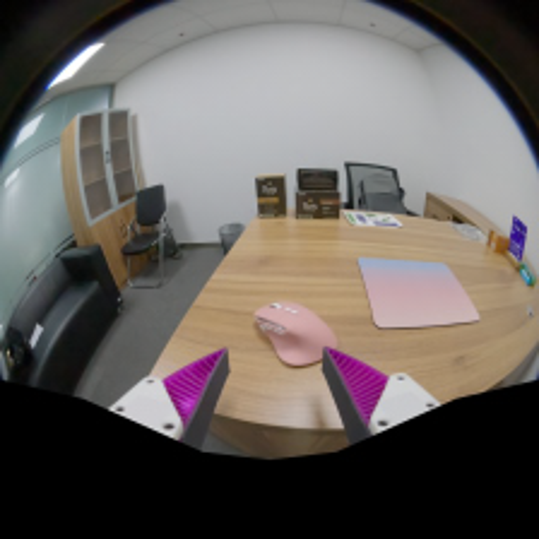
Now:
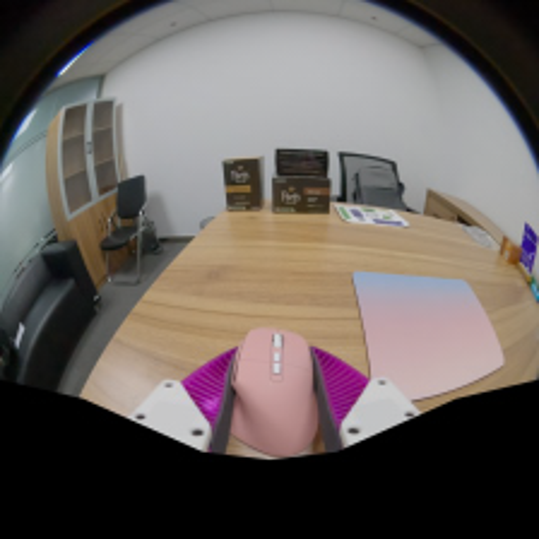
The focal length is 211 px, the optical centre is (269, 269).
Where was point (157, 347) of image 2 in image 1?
[234, 305]
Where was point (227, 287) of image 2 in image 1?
[275, 269]
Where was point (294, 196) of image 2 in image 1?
[312, 205]
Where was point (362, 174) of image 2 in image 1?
[366, 182]
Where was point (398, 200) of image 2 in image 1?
[399, 205]
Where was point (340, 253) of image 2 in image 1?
[349, 247]
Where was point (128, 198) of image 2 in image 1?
[148, 206]
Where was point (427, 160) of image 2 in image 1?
[426, 164]
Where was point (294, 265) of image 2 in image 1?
[318, 255]
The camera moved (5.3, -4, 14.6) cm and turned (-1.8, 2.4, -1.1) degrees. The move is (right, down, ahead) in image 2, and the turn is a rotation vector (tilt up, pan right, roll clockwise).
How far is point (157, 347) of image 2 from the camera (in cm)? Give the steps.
In image 1: (234, 305)
Lens distortion: too large to triangulate
Depth by eye ≈ 20.4 cm
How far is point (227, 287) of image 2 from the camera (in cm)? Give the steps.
In image 1: (275, 269)
Lens distortion: small
Corrected for the turn = (275, 269) rotated by (1.8, -2.4, 1.1) degrees = (266, 262)
Parallax in x = 266 − 227 = 39 px
Pixels from centre = 266 − 269 = -3 px
Depth = (focal length × move right − pixels from centre × move ahead) ÷ parallax = (211 × 5.3 − (-3) × 14.6) ÷ 39 = (1118.3 − (-43.8)) ÷ 39 = 1162.1 ÷ 39 = 29.8 cm
